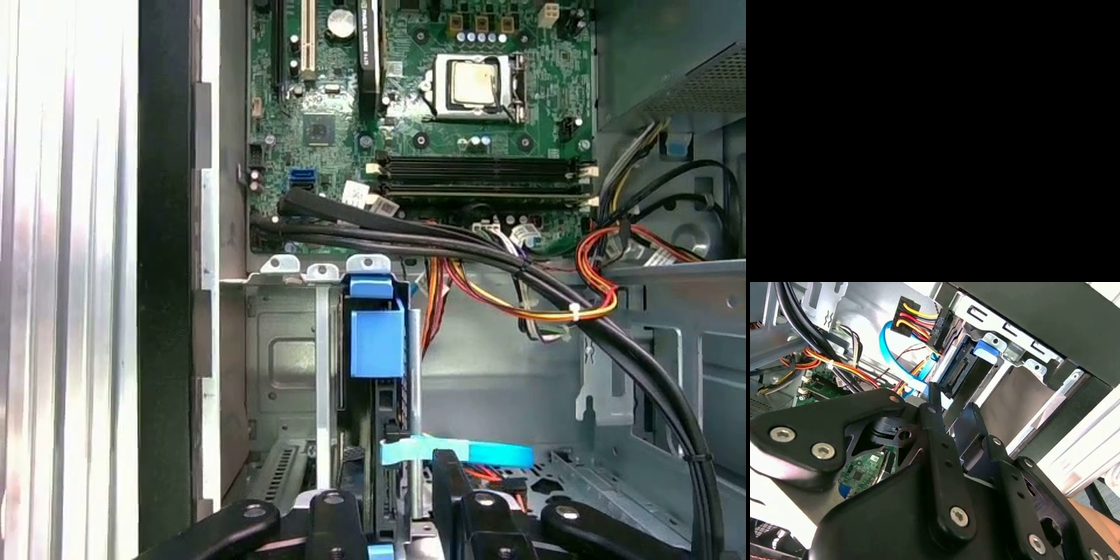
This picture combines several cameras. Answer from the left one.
viewer distance to the disk located at (392, 433) (cm) = 18.0
the surface at (44, 309) distance to camera (cm) = 32.6
sensor-to-surface at (306, 308) distance (cm) = 33.3
